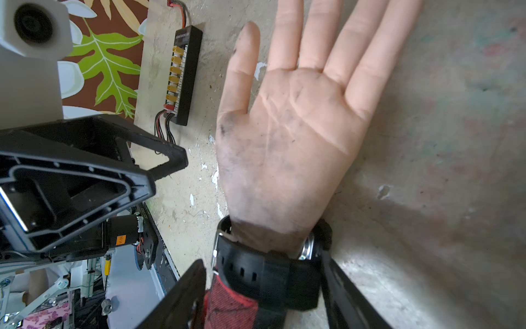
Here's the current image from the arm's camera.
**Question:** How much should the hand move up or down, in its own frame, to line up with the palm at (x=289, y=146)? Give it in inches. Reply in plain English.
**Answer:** For the arm to point straight at the palm at (x=289, y=146), its up/down shift in the gripper's own frame is 2.0in up.

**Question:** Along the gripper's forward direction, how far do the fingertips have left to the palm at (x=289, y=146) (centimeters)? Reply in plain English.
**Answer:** To be level with the palm at (x=289, y=146), the gripper must still advance 3.2cm.

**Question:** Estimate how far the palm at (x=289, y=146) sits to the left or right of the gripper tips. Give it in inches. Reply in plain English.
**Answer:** I need to move sideways to line up with the palm at (x=289, y=146), and the move is 0.6in right.

